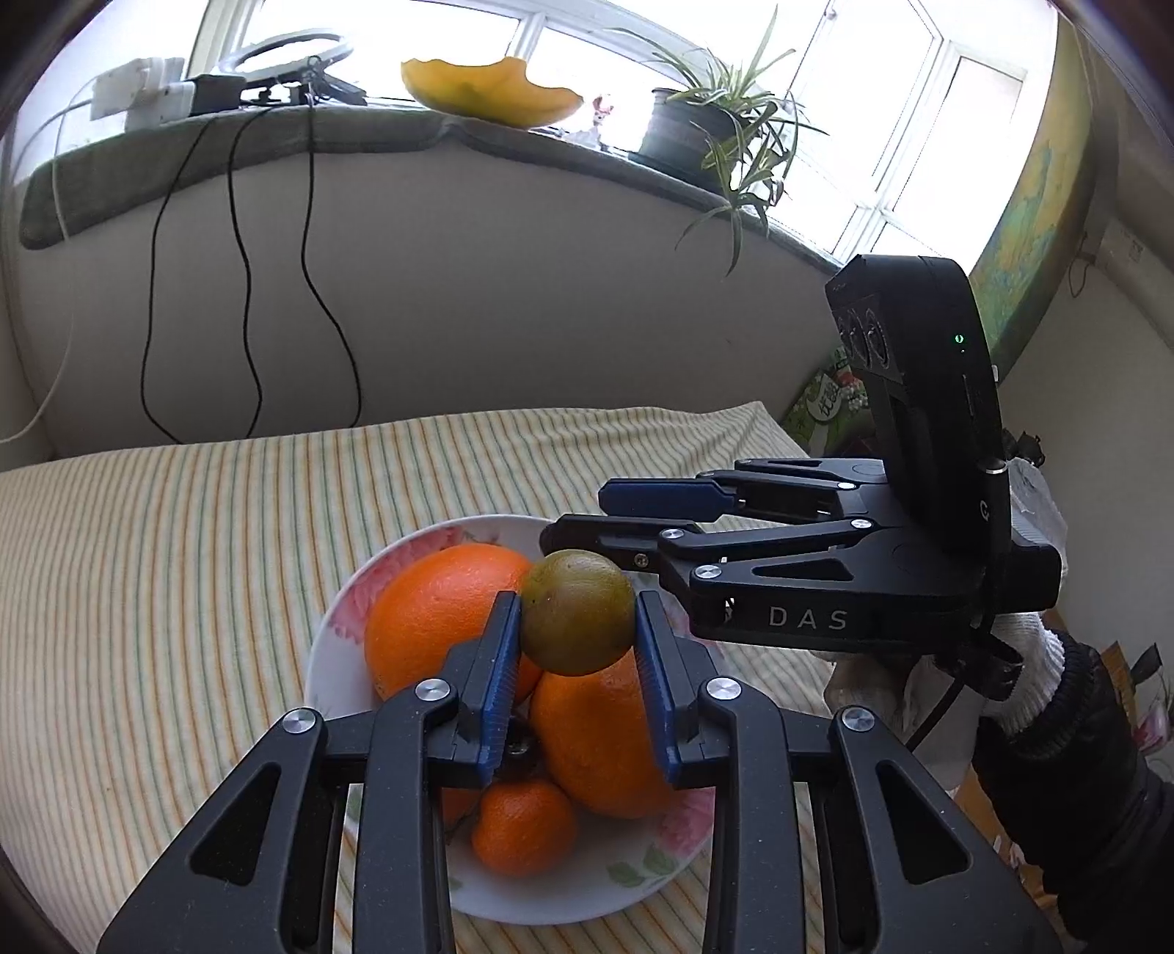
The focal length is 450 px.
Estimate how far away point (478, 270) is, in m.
0.383
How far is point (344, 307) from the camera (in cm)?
34.6
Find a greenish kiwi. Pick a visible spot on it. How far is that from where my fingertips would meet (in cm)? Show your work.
Where the fingertips would meet: at (576, 603), depth ~ 13.1 cm
Greenish kiwi: at (577, 613), depth ~ 10.8 cm
Ahead = object depth - fingertip depth = 10.8 - 13.1 = -2.3 cm
Right of the fingertips ~ 0.0 cm
Down from the fingertips ~ -0.3 cm
Straight-line distance = sqrt(ahead**2 + right**2 + down**2) = sqrt((-2.3)**2 + 0.0**2 + (-0.3)**2) = 2.3 cm
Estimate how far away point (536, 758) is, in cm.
12.3
